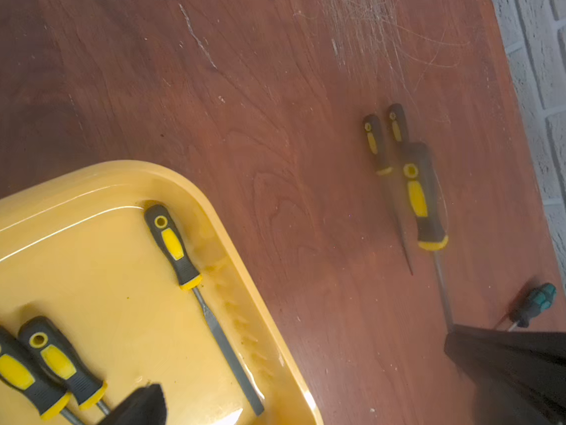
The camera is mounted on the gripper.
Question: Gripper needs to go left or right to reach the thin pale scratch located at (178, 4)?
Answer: Left

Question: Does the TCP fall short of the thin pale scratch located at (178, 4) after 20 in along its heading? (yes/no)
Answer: No

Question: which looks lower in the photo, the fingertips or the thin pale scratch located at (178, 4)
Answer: The fingertips

